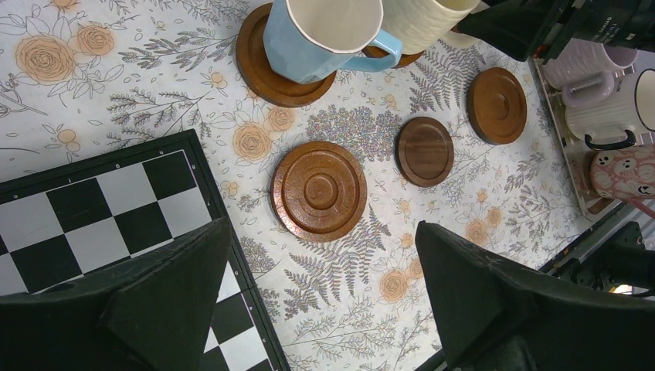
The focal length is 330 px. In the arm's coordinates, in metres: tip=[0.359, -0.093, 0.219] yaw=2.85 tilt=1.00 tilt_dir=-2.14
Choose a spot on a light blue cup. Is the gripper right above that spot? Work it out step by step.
Light blue cup: pixel (340, 27)
Spot straight below the gripper: (248, 220)
Gap right in the picture: about 0.062 m
Gap up in the picture: about 0.172 m
Picture right, in the arm's axes = (cos(yaw), sin(yaw)) = (cos(2.85), sin(2.85)) = (-0.958, 0.287)
Picture up, in the arm's axes = (-sin(yaw), cos(yaw)) = (-0.287, -0.958)
Move = gap right * picture right + gap up * picture up = 0.062 * (-0.958, 0.287) + 0.172 * (-0.287, -0.958) = (-0.109, -0.147) m
Goal = tip + move = (0.359, -0.093) + (-0.109, -0.147) = (0.250, -0.240) m
Distance to move = sqrt((-0.109)^2 + (-0.147)^2) = 0.183 m
Lined up (within 0.02 m)? 0.183 >= 0.02, so no
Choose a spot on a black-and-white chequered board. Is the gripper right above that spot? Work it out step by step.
Black-and-white chequered board: pixel (94, 212)
Spot straight below the gripper: (248, 220)
Gap right in the picture: about -0.130 m
Gap up in the picture: about 0.008 m
Picture right, in the arm's axes = (cos(yaw), sin(yaw)) = (cos(2.85), sin(2.85)) = (-0.958, 0.287)
Picture up, in the arm's axes = (-sin(yaw), cos(yaw)) = (-0.287, -0.958)
Move = gap right * picture right + gap up * picture up = -0.130 * (-0.958, 0.287) + 0.008 * (-0.287, -0.958) = (0.122, -0.045) m
Goal = tip + move = (0.359, -0.093) + (0.122, -0.045) = (0.481, -0.138) m
Distance to move = sqrt(0.122^2 + (-0.045)^2) = 0.130 m
Lined up (within 0.02 m)? 0.130 >= 0.02, so no
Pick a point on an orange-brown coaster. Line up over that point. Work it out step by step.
Orange-brown coaster: pixel (319, 179)
Spot straight below the gripper: (248, 220)
Gap right in the picture: about 0.075 m
Gap up in the picture: about 0.043 m
Picture right, in the arm's axes = (cos(yaw), sin(yaw)) = (cos(2.85), sin(2.85)) = (-0.958, 0.287)
Picture up, in the arm's axes = (-sin(yaw), cos(yaw)) = (-0.287, -0.958)
Move = gap right * picture right + gap up * picture up = 0.075 * (-0.958, 0.287) + 0.043 * (-0.287, -0.958) = (-0.084, -0.020) m
Goal = tip + move = (0.359, -0.093) + (-0.084, -0.020) = (0.275, -0.113) m
Distance to move = sqrt((-0.084)^2 + (-0.020)^2) = 0.086 m
Lined up before the move (within 0.02 m)? 0.086 >= 0.02, so no
